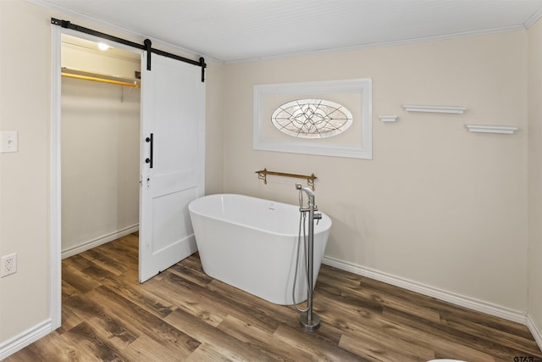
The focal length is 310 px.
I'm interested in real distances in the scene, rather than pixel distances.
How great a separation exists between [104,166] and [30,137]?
174 cm

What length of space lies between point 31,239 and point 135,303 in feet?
2.97

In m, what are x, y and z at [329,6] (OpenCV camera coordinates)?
(0.37, -1.12, 1.97)

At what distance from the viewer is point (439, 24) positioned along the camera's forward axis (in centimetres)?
223

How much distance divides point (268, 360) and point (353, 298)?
1.02 m

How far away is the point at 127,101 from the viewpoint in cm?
377

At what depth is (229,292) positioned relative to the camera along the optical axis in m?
2.69

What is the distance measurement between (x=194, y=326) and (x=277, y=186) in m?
1.72

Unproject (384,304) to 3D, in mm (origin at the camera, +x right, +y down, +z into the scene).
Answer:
(938, 1026, 2543)

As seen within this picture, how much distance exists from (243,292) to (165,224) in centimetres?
104

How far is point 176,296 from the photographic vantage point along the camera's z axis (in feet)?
8.57

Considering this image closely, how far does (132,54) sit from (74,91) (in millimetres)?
800

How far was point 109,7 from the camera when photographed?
6.76ft

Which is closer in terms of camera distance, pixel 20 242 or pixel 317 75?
pixel 20 242

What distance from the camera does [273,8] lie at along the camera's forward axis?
6.56ft

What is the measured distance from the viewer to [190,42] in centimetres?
287

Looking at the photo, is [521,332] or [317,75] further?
[317,75]

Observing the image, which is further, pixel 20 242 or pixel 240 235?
pixel 240 235

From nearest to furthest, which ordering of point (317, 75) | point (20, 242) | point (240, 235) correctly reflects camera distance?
point (20, 242), point (240, 235), point (317, 75)

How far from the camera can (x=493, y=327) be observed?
227cm

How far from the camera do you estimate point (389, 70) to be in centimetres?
272

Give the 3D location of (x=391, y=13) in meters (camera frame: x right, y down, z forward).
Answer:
(0.81, -1.13, 2.07)

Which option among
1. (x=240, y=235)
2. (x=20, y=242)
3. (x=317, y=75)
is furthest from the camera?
(x=317, y=75)
